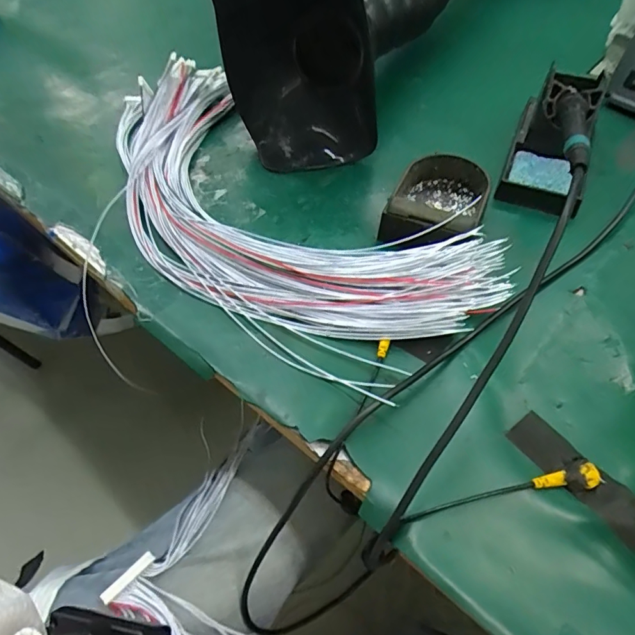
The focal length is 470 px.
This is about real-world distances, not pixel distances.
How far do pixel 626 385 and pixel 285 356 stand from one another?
0.764ft

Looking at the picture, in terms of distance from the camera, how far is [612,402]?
1.012 feet

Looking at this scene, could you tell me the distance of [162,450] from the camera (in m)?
1.292

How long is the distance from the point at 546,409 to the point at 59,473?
1.312 metres

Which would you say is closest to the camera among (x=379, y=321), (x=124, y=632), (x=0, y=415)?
(x=124, y=632)

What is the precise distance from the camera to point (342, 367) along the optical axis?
329 mm

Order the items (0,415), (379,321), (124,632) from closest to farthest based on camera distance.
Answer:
(124,632)
(379,321)
(0,415)

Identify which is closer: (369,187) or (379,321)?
(379,321)

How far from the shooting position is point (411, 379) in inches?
12.12

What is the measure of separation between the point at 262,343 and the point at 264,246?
0.266 ft

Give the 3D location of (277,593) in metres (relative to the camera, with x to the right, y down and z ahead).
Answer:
(-0.034, 0.234, 0.397)

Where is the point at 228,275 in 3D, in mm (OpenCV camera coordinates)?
(-71, -33, 374)

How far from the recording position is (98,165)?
0.572m

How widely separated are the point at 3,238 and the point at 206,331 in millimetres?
410

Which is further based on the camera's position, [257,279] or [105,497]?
[105,497]

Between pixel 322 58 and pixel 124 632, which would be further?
pixel 322 58

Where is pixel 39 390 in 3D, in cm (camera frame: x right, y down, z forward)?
(-71.8, 18.9, 121.2)

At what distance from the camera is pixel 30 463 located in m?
1.234

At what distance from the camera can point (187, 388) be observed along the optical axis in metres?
1.262

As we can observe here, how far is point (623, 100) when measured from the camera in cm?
49.7

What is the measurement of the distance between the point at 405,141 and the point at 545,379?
0.890 ft

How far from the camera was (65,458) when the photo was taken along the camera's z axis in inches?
49.36

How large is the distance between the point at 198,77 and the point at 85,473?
3.702ft
